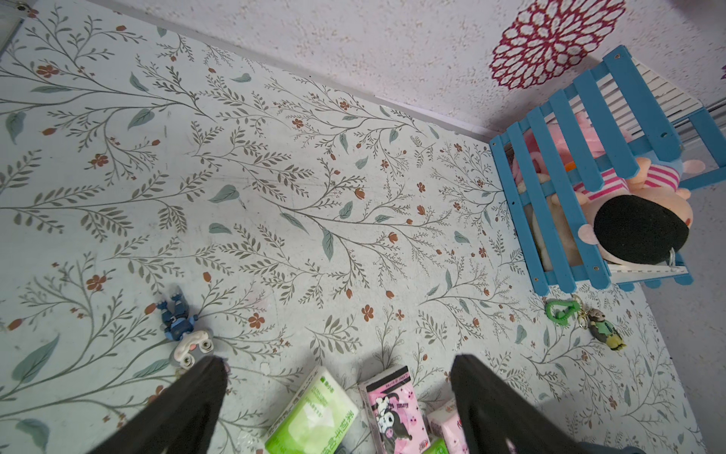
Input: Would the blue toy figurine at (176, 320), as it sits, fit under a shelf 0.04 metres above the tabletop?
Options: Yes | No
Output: Yes
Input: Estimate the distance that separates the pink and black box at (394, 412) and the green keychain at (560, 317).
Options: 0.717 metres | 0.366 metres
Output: 0.366 metres
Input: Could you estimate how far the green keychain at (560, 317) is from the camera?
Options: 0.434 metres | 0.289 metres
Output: 0.434 metres
